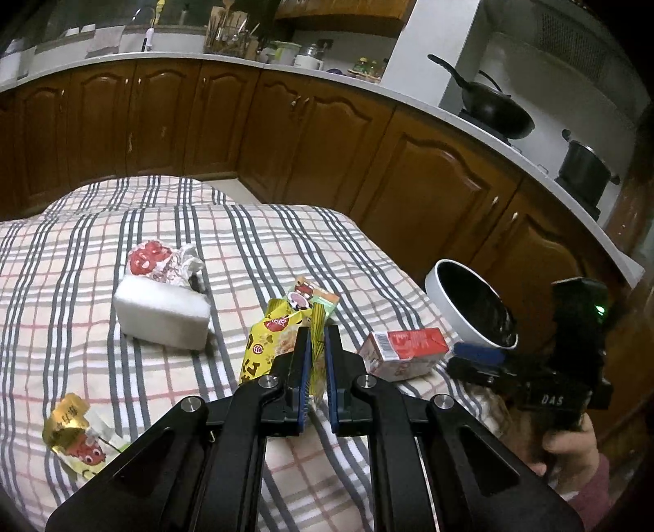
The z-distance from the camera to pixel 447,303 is 30.6cm.
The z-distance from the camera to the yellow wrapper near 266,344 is 13.6cm.
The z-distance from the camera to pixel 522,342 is 54.5cm.
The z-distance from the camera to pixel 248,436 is 5.4cm.
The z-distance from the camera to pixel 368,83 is 68.1cm.
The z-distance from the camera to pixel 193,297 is 17.7cm.
